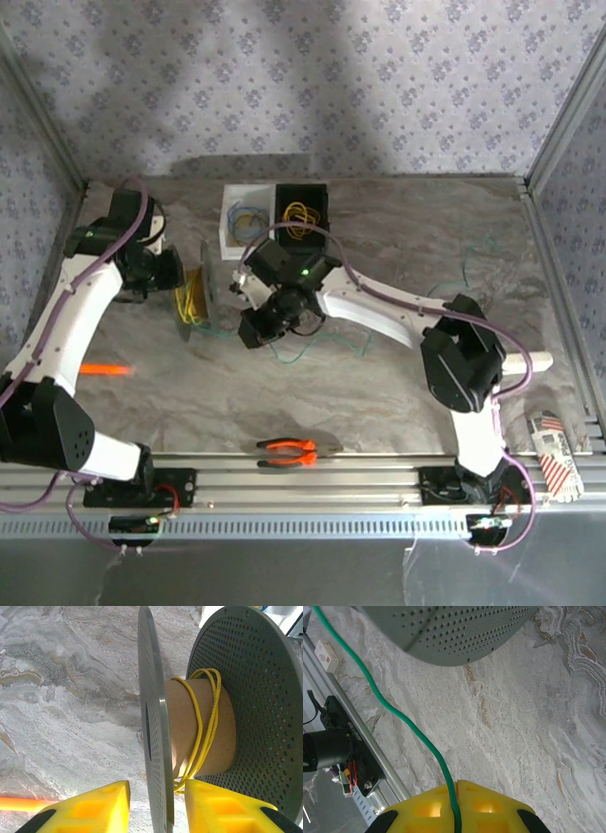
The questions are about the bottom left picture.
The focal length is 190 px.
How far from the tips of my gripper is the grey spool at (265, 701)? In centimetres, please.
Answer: 8
